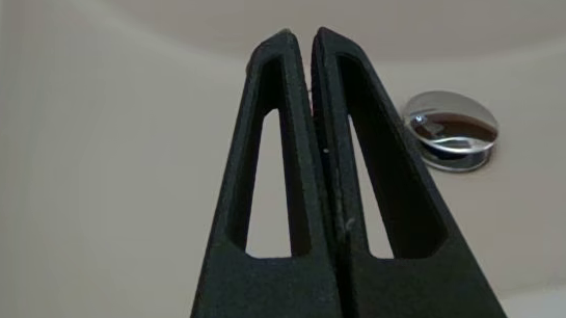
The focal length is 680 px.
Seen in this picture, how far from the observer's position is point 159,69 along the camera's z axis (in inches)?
18.23

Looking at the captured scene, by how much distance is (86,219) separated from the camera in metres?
0.335

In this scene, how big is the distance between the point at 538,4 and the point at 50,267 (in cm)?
42.8

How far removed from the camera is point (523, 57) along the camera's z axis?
0.549m

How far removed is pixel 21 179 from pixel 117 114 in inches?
5.20

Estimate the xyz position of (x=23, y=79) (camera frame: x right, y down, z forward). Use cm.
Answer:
(-13.0, -4.0, 32.7)

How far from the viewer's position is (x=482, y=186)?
0.454m

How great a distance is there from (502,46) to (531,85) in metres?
0.042

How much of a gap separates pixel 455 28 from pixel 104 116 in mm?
287

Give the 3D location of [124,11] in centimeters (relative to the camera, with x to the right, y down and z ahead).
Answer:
(-11.1, -10.2, 45.4)

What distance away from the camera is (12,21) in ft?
1.109

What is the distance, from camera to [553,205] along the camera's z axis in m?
0.445

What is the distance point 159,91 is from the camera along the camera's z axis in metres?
0.450

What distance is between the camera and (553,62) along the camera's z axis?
21.54 inches

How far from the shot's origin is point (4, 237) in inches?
10.06

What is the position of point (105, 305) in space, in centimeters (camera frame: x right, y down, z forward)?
(-8.1, 6.5, 31.0)
